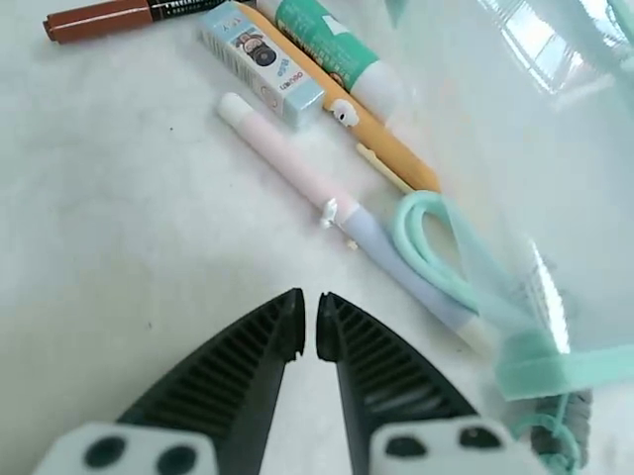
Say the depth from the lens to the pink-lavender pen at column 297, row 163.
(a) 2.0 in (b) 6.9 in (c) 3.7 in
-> b
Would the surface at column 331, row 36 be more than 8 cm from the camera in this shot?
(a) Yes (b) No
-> a
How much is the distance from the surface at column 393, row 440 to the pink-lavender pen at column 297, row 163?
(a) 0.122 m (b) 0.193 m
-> a
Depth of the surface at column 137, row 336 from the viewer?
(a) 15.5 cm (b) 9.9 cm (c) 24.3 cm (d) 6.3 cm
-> a
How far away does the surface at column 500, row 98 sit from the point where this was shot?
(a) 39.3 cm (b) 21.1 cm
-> b
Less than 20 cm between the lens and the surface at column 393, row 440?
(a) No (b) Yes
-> b
